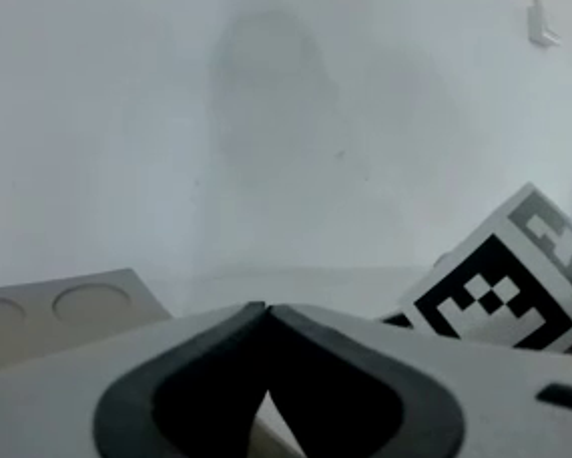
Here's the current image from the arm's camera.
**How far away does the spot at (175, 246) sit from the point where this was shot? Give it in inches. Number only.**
19.6

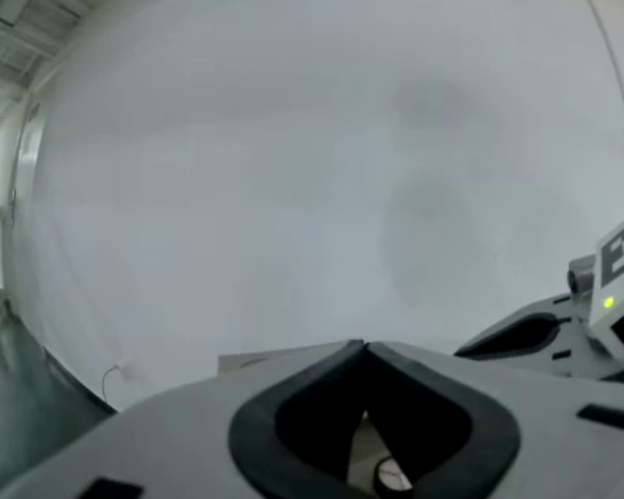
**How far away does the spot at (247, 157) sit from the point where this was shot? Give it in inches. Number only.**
24.1

